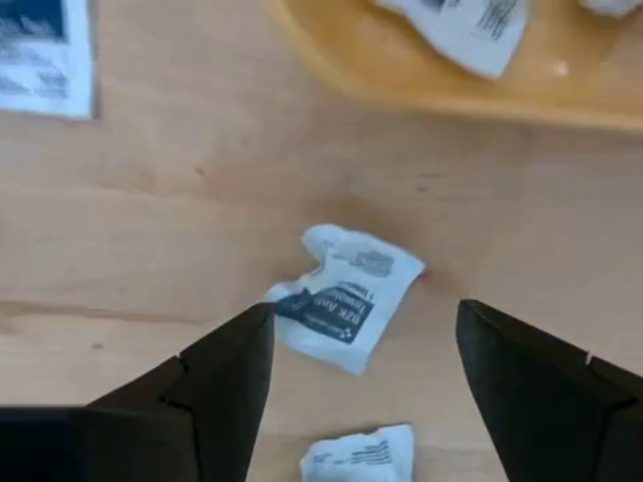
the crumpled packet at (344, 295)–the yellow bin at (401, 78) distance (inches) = 3.0
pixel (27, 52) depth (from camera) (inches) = 5.7
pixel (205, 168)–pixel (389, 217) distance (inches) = 2.6
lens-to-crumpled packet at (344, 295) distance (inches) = 6.2
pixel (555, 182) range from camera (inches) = 6.0
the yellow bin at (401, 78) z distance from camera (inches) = 5.6
